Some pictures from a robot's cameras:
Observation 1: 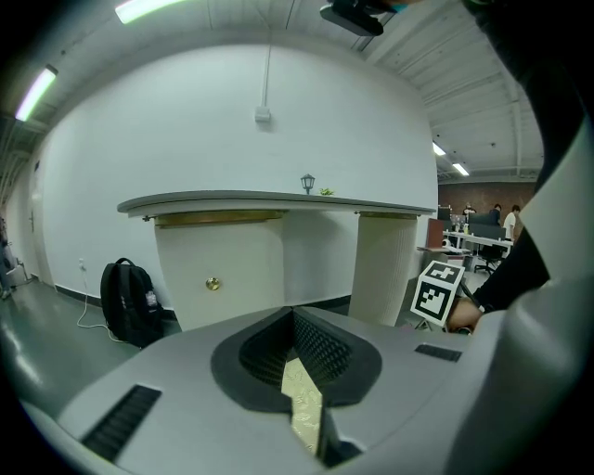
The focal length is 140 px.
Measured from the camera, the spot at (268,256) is 32.9 cm away.
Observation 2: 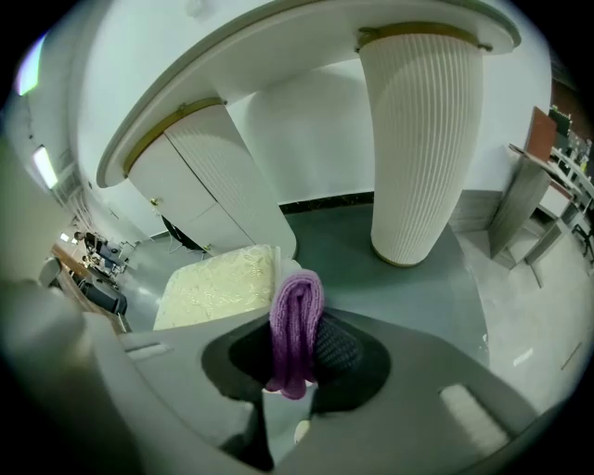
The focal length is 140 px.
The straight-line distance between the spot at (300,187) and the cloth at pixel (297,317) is 80.1 cm.
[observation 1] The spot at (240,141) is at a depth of 67.4 cm.
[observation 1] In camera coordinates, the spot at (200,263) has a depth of 24.0 cm.
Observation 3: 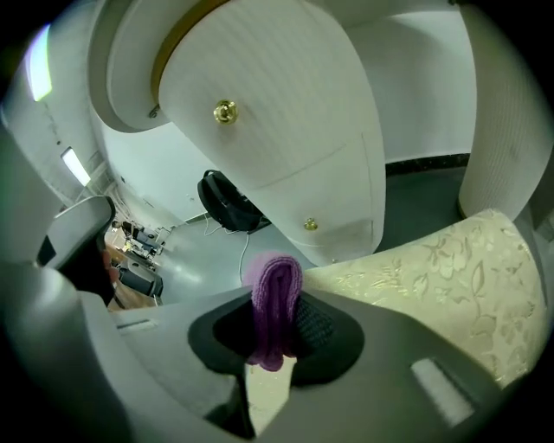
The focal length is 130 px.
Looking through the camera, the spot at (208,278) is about 97.9 cm away.
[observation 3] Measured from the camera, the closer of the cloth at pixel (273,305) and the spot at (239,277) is the cloth at pixel (273,305).
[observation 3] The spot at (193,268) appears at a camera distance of 121.7 cm.
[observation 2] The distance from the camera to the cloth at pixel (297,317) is 8.7 cm.
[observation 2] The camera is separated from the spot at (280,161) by 70.1 cm.
